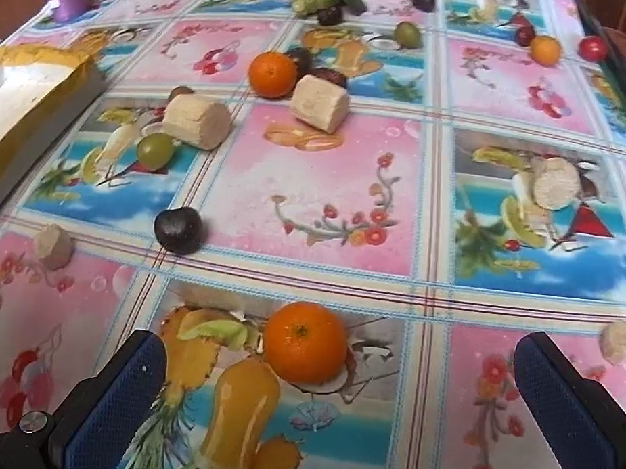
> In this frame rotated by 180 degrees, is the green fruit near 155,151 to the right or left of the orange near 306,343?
right
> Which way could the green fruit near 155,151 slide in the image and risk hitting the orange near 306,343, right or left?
right
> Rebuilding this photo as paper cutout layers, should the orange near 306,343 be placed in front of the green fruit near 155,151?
yes
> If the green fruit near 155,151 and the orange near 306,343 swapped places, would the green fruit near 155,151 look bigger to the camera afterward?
yes
